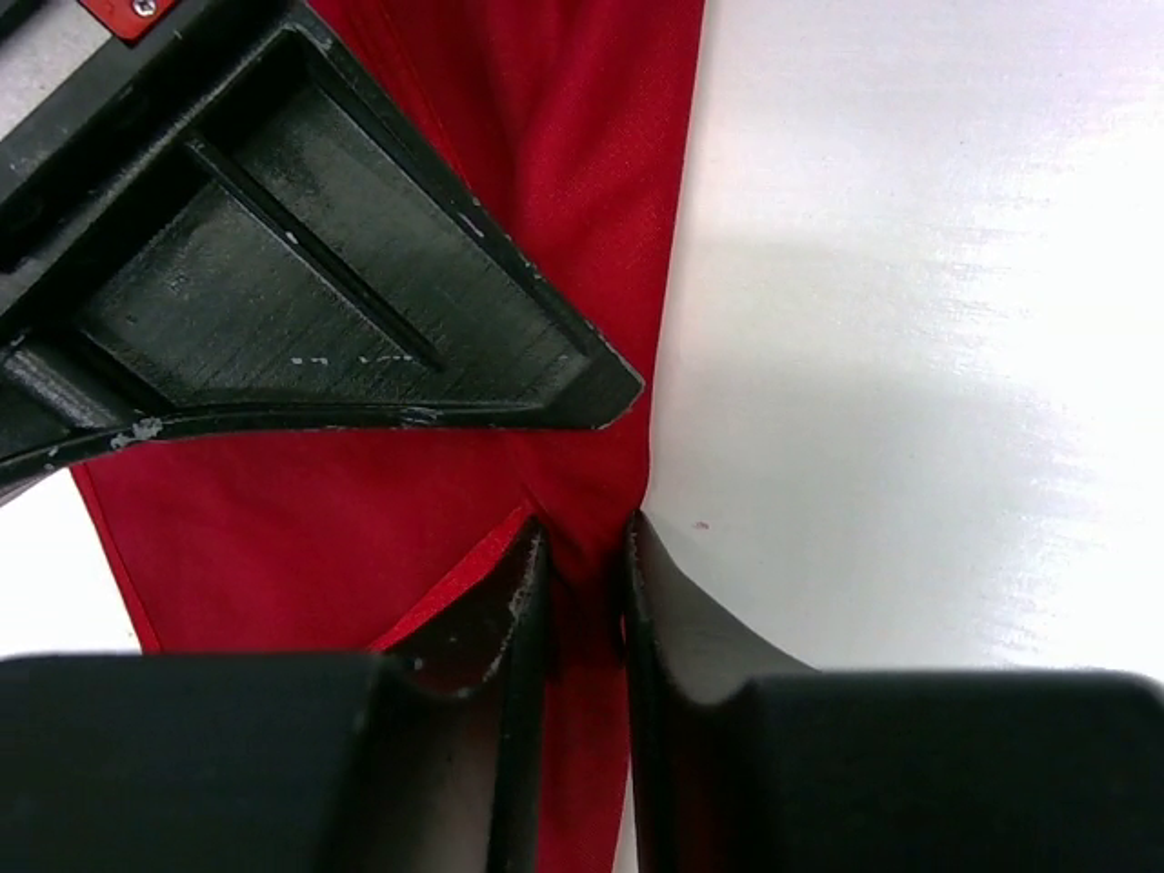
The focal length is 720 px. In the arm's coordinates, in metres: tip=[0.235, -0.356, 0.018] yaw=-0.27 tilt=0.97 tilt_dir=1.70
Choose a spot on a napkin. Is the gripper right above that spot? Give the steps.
Napkin: at (271, 526)
Where the gripper would land: (585, 528)
Gap right in the picture ≈ -0.108 m
Gap up in the picture ≈ -0.007 m
Picture right, in the arm's axes = (cos(yaw), sin(yaw)) = (cos(-0.27), sin(-0.27)) = (0.964, -0.267)
Picture up, in the arm's axes = (-sin(yaw), cos(yaw)) = (0.267, 0.964)
Move = gap right · picture right + gap up · picture up = -0.108 · (0.964, -0.267) + (-0.007) · (0.267, 0.964) = (-0.106, 0.022) m
Goal = tip + move = (0.235, -0.356) + (-0.106, 0.022) = (0.129, -0.334) m
Length of the move = √((-0.106)² + 0.022²) = 0.108 m
Lined up (within 0.02 m)? 0.108 ≥ 0.02, so no
